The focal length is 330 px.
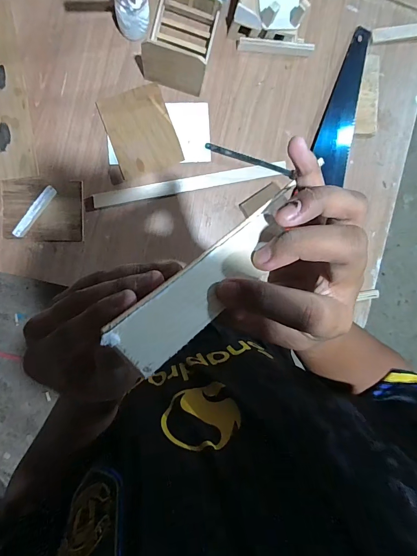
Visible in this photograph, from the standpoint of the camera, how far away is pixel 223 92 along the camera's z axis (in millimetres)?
688

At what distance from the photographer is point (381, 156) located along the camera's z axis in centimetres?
76.1

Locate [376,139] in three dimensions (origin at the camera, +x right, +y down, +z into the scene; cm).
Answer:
(38.6, -32.0, 74.8)

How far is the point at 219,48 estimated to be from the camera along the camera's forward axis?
2.210 feet

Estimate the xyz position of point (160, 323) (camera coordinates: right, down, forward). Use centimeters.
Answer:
(-2.3, 2.2, 15.8)

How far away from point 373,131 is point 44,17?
2.413ft

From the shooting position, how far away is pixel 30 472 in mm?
314

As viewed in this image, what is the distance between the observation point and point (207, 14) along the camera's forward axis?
64.9 cm

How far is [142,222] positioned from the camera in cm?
68.4

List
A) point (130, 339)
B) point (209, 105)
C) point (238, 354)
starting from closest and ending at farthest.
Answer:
1. point (130, 339)
2. point (238, 354)
3. point (209, 105)

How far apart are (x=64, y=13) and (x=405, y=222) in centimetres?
159.1

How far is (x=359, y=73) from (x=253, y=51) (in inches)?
9.60

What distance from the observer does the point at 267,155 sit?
71.1 cm

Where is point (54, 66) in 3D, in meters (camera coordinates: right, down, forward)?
(-0.311, -0.428, 0.635)

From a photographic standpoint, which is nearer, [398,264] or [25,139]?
[25,139]

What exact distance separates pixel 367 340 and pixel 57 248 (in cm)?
58.5

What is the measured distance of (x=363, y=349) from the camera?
1.216 feet

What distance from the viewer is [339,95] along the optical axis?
716 mm

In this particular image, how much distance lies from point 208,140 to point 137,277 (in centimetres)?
58.1

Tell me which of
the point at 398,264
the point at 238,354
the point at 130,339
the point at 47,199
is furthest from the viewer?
the point at 398,264

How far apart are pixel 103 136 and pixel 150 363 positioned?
637mm

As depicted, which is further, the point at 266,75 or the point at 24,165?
the point at 266,75

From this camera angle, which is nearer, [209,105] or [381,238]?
[209,105]
